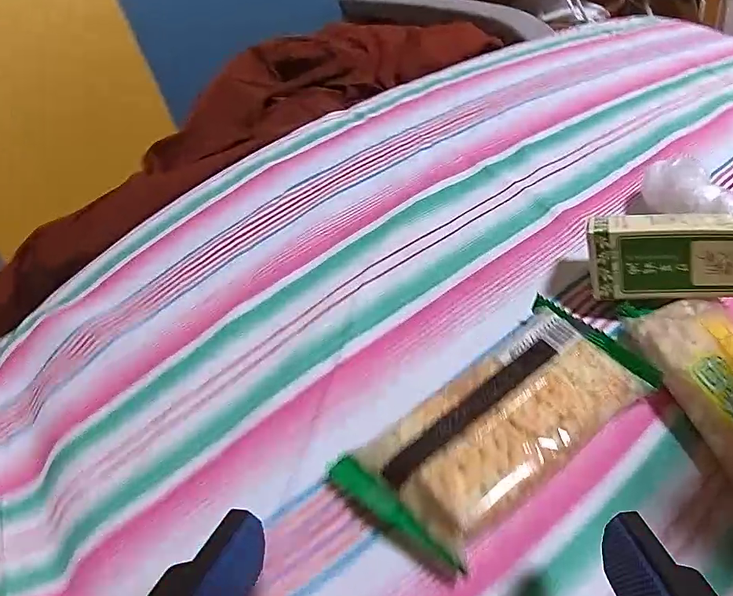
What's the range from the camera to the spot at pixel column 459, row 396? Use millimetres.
Estimated at 161 mm.
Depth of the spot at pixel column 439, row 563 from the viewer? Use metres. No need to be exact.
Close to 0.14 m.
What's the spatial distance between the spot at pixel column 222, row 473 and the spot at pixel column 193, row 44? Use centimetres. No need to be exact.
Roughly 79 cm in a straight line.
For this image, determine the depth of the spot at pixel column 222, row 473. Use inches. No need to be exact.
Roughly 7 in from the viewpoint.
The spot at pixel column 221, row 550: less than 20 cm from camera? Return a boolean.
true
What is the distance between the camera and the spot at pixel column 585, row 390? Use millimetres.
I'd say 154 mm.
